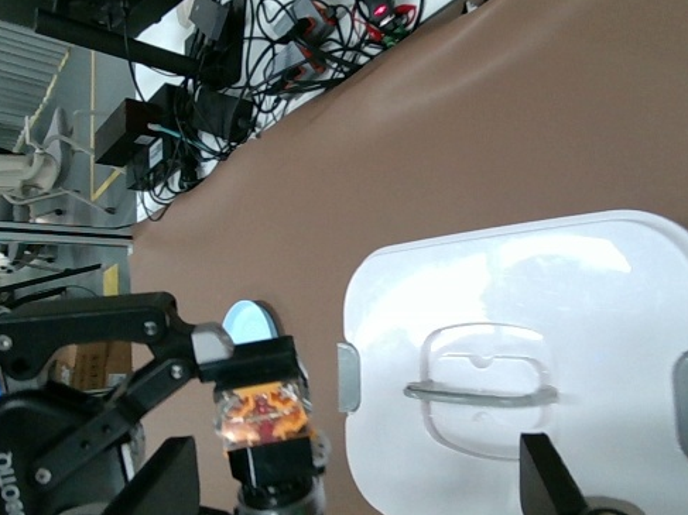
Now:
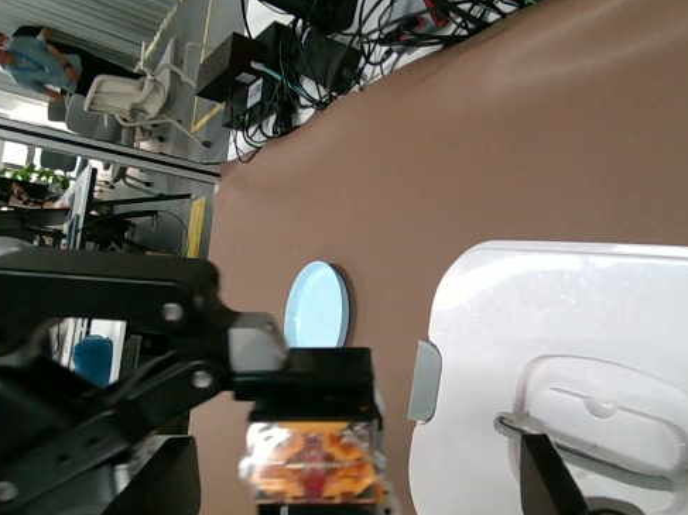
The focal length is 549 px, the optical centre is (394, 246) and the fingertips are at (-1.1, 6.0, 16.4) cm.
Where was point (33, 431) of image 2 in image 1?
[56, 431]
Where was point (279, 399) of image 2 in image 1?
[232, 376]
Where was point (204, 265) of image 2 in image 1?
[163, 295]
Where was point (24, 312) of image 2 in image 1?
[43, 345]
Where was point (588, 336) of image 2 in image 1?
[466, 307]
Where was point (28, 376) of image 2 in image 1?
[45, 394]
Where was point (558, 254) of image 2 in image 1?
[435, 247]
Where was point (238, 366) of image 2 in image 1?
[201, 359]
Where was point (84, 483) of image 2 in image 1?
[100, 462]
